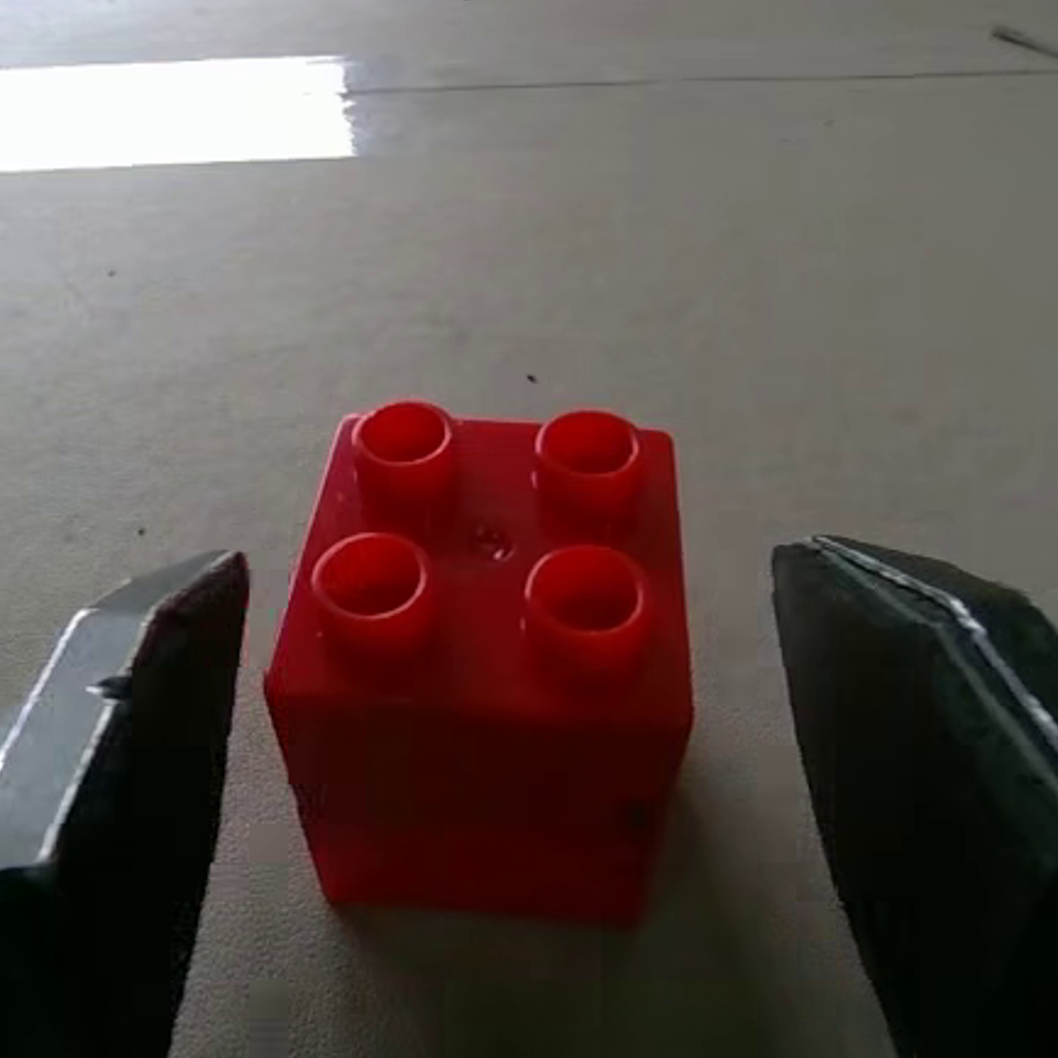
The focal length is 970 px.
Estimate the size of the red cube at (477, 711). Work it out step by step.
Real size ≈ 4.9 cm
Opposite edges: (465, 910), (496, 420)
Size in pixels = √((496 - 465)² + (910 - 420)²) = 491 px
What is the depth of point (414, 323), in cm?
16.5
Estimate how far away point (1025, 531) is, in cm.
12.8
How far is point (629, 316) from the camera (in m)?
0.164
